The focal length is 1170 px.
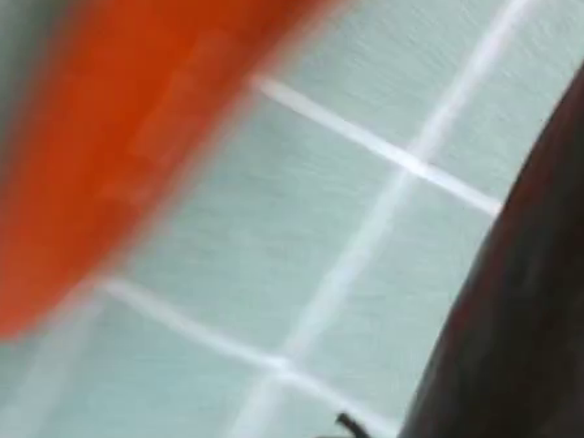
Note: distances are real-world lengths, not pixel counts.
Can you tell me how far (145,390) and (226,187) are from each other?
47mm

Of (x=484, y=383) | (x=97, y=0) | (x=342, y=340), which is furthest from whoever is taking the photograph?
(x=342, y=340)

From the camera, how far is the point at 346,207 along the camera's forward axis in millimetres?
218

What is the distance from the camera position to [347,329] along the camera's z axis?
8.98 inches

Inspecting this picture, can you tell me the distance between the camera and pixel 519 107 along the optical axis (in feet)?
0.688

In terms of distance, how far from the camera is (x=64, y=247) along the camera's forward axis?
0.697 feet

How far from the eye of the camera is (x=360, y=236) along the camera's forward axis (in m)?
0.221

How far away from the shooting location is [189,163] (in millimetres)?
212

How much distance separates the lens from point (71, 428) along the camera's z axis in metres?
0.238

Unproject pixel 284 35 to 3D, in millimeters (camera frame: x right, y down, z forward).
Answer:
(-1, -31, 201)

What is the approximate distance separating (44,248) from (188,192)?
2.9cm

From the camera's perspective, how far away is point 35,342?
0.230 m

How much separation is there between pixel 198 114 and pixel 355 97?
0.090 ft

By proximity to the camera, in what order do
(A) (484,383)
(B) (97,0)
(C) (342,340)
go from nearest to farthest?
(A) (484,383) → (B) (97,0) → (C) (342,340)

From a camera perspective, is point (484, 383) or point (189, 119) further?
point (189, 119)

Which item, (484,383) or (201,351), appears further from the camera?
(201,351)

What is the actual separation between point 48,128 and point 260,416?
0.240 feet

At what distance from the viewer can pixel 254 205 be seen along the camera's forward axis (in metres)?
0.218

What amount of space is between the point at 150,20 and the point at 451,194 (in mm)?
63

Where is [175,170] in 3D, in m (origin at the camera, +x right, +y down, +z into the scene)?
(-0.021, -0.009, 0.211)

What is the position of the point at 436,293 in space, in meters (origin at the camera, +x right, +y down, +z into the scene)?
(0.026, 0.014, 0.224)

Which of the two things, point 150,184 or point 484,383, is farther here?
point 150,184
